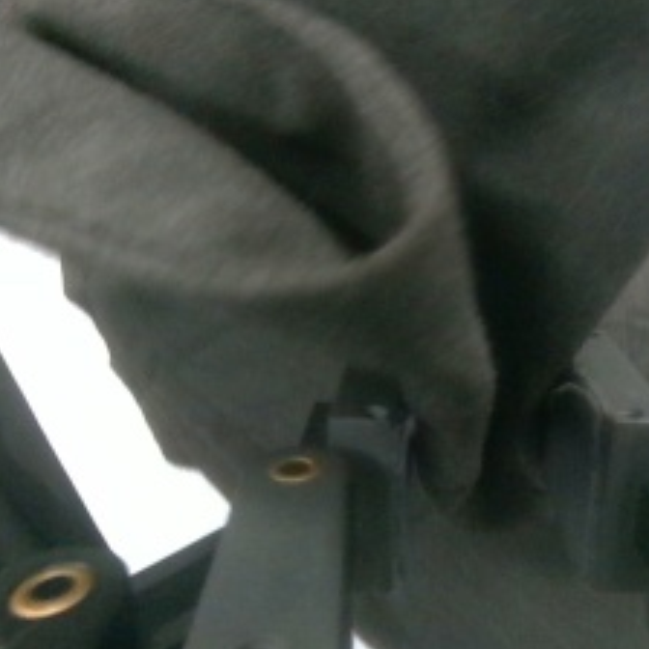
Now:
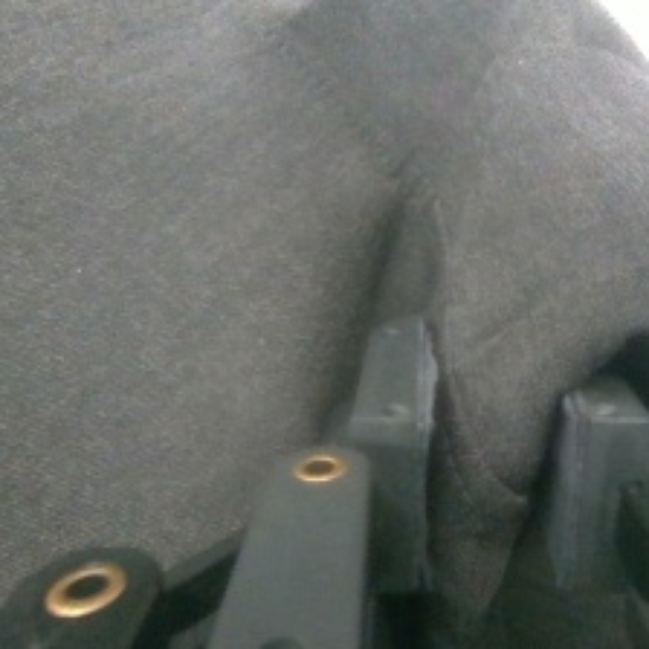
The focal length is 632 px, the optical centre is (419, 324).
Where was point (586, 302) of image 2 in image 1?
out of view
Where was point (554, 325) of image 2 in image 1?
out of view
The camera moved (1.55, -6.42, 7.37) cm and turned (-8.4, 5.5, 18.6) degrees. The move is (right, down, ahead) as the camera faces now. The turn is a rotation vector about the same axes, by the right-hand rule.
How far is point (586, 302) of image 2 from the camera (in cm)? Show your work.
Match in image 1: out of view, so can't triangulate
Estimated depth ≈ 8.8 cm
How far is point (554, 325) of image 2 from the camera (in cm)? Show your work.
Match in image 1: out of view, so can't triangulate
Estimated depth ≈ 8.8 cm
